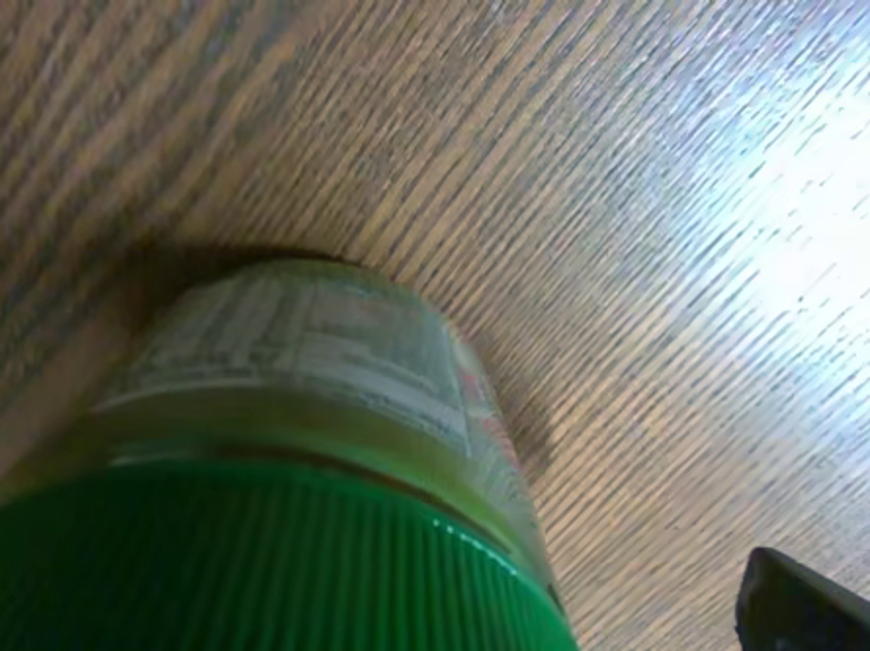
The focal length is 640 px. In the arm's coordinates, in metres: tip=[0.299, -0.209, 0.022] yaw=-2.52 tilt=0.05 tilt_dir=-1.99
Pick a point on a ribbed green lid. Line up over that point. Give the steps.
Ribbed green lid: at (245, 585)
Going straight down, the gripper lands at: (408, 462)
Error right in the image ≈ -0.014 m
Error up in the image ≈ 0.034 m (as if seen from straight overhead; perspective puts the point's pixel below the landing spot)
Image right, in the arm's axes = (cos(yaw), sin(yaw)) = (cos(-2.52), sin(-2.52)) = (-0.813, -0.582)
Image up, in the arm's axes = (-sin(yaw), cos(yaw)) = (0.582, -0.813)
Move = error right × image right + error up × image up = -0.014 × (-0.813, -0.582) + 0.034 × (0.582, -0.813) = (0.031, -0.019) m
Target = tip + move = (0.299, -0.209) + (0.031, -0.019) = (0.330, -0.228) m
Length of the move = √(0.031² + (-0.019)²) = 0.036 m
Already lined up (within 0.02 m)? 0.036 ≥ 0.02, so no
